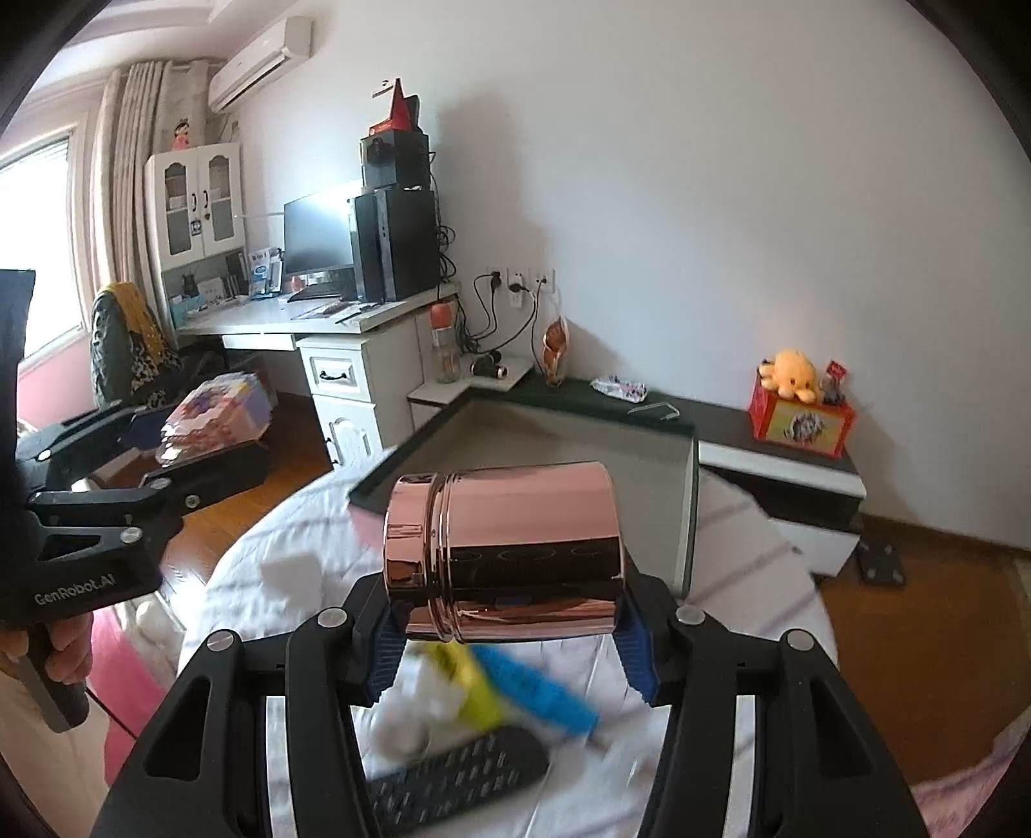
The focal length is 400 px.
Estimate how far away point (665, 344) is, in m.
1.192
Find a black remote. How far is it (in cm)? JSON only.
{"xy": [506, 760], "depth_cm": 17.0}
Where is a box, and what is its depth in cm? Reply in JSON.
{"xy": [818, 428], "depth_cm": 90.6}
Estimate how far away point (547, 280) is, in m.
1.247
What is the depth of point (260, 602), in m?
0.269
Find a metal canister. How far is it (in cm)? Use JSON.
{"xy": [488, 554], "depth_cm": 8.3}
